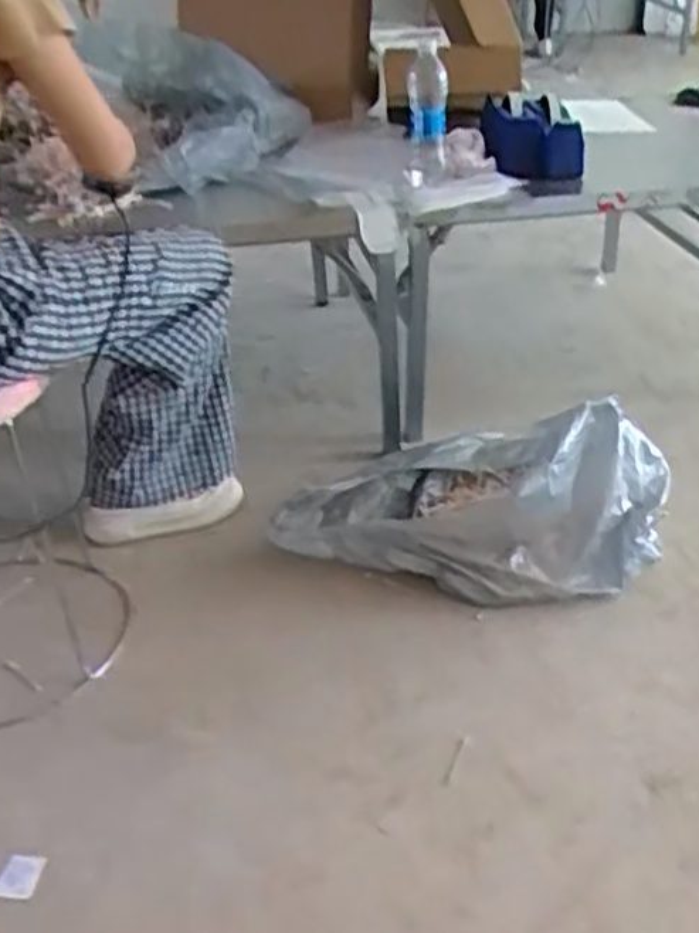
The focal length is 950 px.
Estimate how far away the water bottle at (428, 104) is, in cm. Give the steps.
Opposite edges: (425, 39), (430, 182)
True size: about 23.4 cm
Apparent size = sqrt((430 - 425)^2 + (182 - 39)^2) = 143 px
Distance from the camera = focal length * true size / apparent size = 950 * 23.4 / 143 = 155.5 cm
